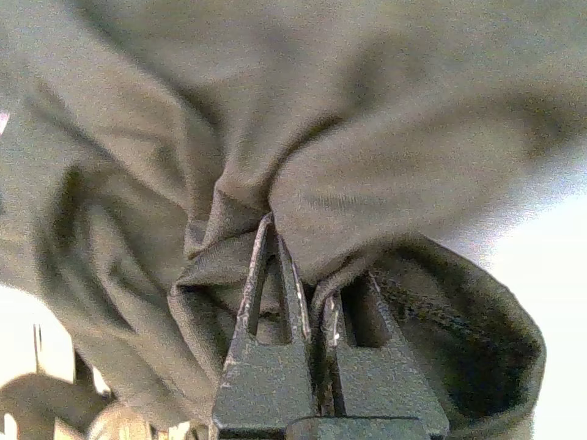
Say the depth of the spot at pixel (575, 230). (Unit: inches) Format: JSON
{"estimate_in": 5.7}
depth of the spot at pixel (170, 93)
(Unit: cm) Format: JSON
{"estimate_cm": 14.1}
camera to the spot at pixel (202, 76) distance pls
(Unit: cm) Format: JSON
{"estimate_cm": 14.1}
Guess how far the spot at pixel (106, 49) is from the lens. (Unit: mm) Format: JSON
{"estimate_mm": 143}
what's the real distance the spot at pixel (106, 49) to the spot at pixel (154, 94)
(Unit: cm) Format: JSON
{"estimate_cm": 2.6}
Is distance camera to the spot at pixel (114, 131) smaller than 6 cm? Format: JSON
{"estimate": false}
